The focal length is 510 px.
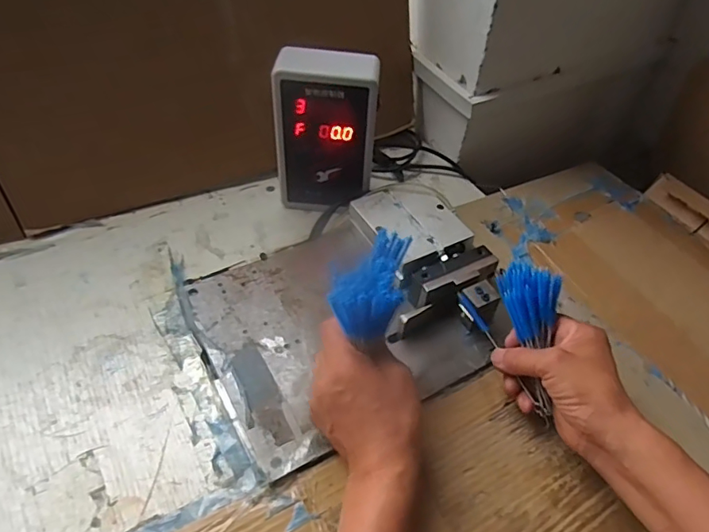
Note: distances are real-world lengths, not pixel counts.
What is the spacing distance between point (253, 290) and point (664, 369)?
1.414 ft

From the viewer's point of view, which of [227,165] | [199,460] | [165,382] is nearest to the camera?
[199,460]

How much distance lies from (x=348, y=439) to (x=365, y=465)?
0.081 feet

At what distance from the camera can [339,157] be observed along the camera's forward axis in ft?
1.914

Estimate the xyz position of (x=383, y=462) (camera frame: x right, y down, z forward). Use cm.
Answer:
(2.1, 13.8, 35.9)

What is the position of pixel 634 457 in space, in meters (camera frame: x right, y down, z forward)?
(0.204, 0.139, 0.360)

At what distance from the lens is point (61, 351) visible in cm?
48.9

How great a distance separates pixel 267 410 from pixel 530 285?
9.95 inches

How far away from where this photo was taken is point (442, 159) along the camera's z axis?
0.732 metres

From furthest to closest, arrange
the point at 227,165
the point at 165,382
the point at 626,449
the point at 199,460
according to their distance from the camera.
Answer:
the point at 227,165 → the point at 165,382 → the point at 199,460 → the point at 626,449

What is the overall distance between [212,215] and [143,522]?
353 millimetres

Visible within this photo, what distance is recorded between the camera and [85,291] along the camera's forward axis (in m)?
0.537

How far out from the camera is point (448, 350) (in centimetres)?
49.1

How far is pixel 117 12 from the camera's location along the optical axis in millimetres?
567

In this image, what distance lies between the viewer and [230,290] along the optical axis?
1.755 ft

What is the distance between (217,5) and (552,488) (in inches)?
23.47

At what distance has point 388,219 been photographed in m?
0.567

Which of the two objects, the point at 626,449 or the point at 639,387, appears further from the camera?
the point at 639,387

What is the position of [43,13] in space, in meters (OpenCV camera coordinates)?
(-0.319, -0.260, 0.542)

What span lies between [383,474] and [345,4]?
1.885ft

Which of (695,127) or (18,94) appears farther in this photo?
(695,127)

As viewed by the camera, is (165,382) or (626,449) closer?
(626,449)

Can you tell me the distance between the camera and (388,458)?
0.358 meters
